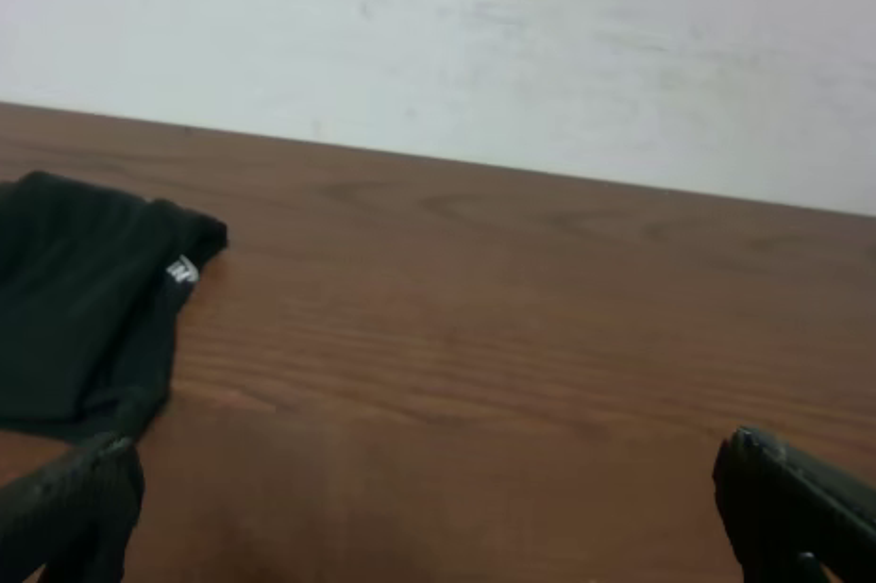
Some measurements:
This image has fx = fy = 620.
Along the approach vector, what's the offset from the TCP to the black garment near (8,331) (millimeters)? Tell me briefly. Close to 180 mm.
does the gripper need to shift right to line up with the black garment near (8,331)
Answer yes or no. No.
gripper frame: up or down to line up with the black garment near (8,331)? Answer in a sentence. Go down.
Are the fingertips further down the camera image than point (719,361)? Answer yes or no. Yes.
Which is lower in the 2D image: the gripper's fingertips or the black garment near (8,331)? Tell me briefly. In the 2D image, the gripper's fingertips appear lower than the black garment near (8,331).
